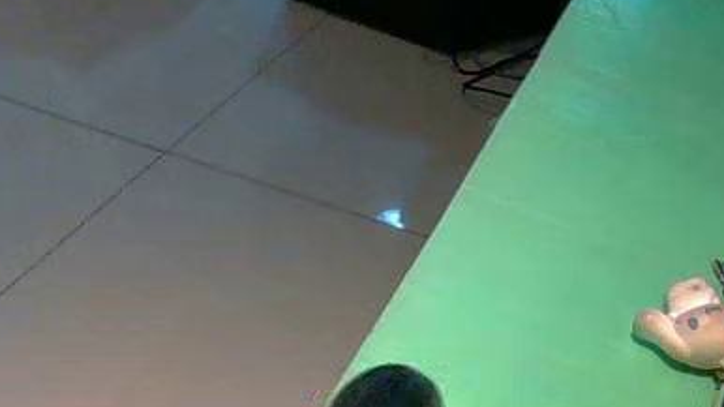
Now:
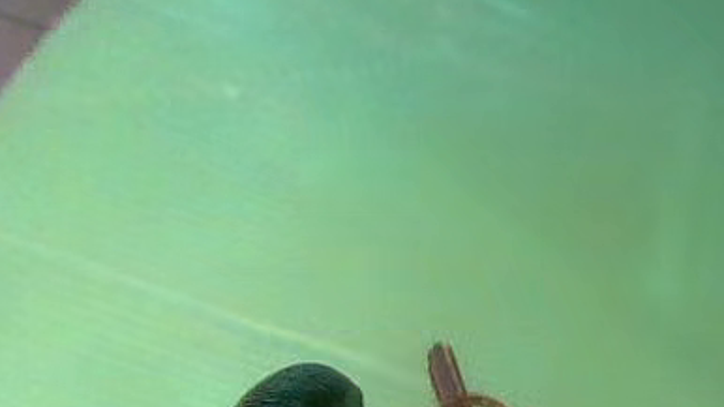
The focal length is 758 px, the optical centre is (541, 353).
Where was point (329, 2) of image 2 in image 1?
[619, 104]
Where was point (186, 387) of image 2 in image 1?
[604, 257]
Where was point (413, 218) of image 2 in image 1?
[686, 197]
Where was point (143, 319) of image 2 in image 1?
[577, 230]
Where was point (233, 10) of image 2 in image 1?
[575, 107]
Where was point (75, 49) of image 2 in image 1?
[511, 123]
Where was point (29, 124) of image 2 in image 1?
[503, 153]
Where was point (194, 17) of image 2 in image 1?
[558, 110]
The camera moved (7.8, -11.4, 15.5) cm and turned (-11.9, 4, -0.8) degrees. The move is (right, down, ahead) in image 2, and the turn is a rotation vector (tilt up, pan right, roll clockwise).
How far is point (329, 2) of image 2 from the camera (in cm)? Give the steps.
Match in image 1: (619, 104)
Lens distortion: small
With the camera's turn undone = (619, 104) rotated by (11.9, -4, 0.8) degrees = (576, -83)
Parallax in x = 576 - 329 = 247 px
Pixels from centre = 576 - 541 = 35 px
Depth = (focal length * move right - pixels from centre * move ahead) / parallax = (758 * 7.8 - 35 * 15.5) / 247 = (5912.4 - 542.5) / 247 = 5369.9 / 247 = 21.7 cm
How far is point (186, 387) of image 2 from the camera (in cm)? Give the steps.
Match in image 1: (604, 257)
Lens distortion: small
With the camera's turn undone = (604, 257) rotated by (11.9, -4, 0.8) degrees = (555, 91)
Parallax in x = 555 - 186 = 369 px
Pixels from centre = 555 - 541 = 14 px
Depth = (focal length * move right - pixels from centre * move ahead) / parallax = (758 * 7.8 - 14 * 15.5) / 369 = (5912.4 - 217) / 369 = 5695.4 / 369 = 15.4 cm
